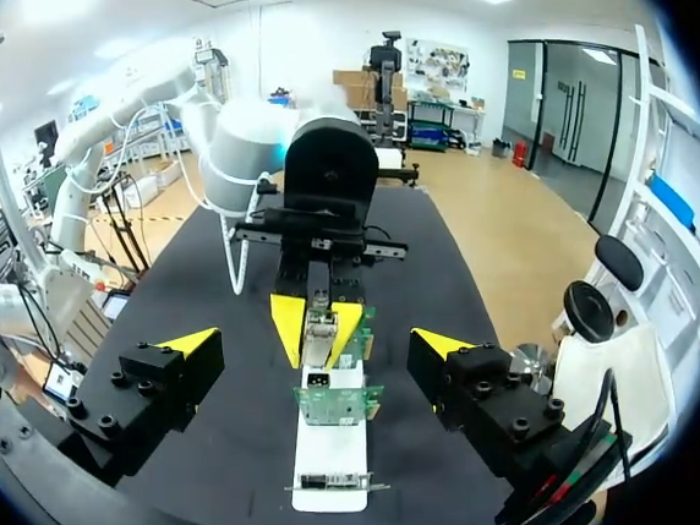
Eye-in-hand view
Input: Which is nearest the camera out of point (436, 82) and the stand located at (331, 453)?
Output: The stand located at (331, 453).
Input: please estimate depth for point (468, 196)
Output: 2.38 metres.
Input: What's the distance from my viewpoint to point (290, 43)?
Output: 2.53 metres.
Input: Estimate the distance from the camera to point (424, 64).
Output: 2.86 metres.
Input: Identify the one closer to the camera: point (178, 201) or point (547, 277).
Output: Point (547, 277).
Input: How far from the camera would you say point (333, 444) is?
Output: 0.23 metres.
